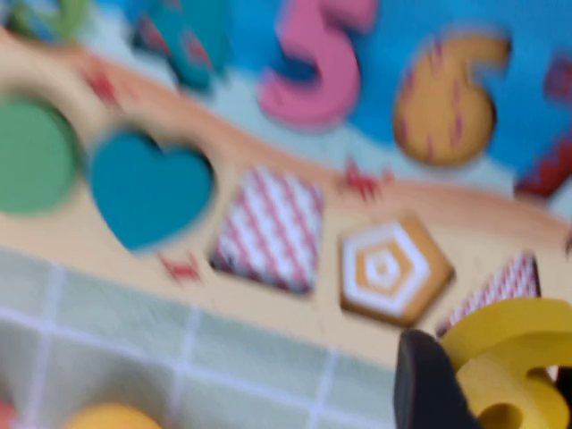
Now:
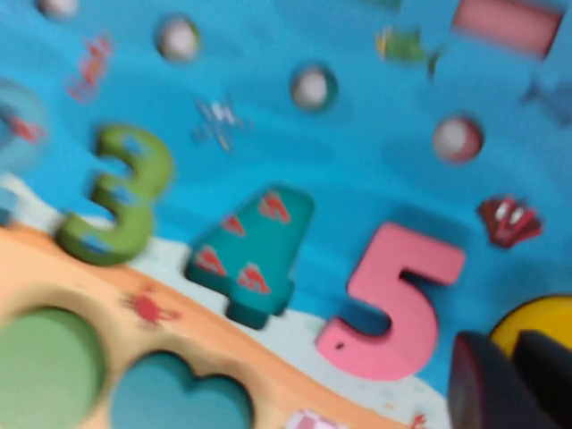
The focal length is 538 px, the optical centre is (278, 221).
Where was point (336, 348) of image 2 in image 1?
[276, 106]
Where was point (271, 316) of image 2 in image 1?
[218, 87]
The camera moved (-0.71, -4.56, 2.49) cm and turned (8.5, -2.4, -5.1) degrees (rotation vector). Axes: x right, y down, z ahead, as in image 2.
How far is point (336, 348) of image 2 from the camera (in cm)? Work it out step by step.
Match in image 1: (276, 106)
Lens distortion: small
Without the rotation = (276, 106) rotated by (-8.5, 2.4, 5.1) degrees = (305, 189)
Shift in y = 189 - 348 = -159 px
Pixels from centre = 189 - 221 = -32 px
Depth = (focal length * move down - pixels from centre * move ahead) / shift = (538 * (-4.56) - (-32) * 2.49) / (-159) = (-2453.28 - (-79.68)) / (-159) = -2373.6 / (-159) = 14.9 cm
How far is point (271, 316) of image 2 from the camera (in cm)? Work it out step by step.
Match in image 1: (218, 87)
Lens distortion: small
Without the rotation = (218, 87) rotated by (-8.5, 2.4, 5.1) degrees = (250, 166)
Shift in y = 166 - 316 = -150 px
Pixels from centre = 166 - 221 = -55 px
Depth = (focal length * move down - pixels from centre * move ahead) / shift = (538 * (-4.56) - (-55) * 2.49) / (-150) = (-2453.28 - (-136.95)) / (-150) = -2316.33 / (-150) = 15.4 cm
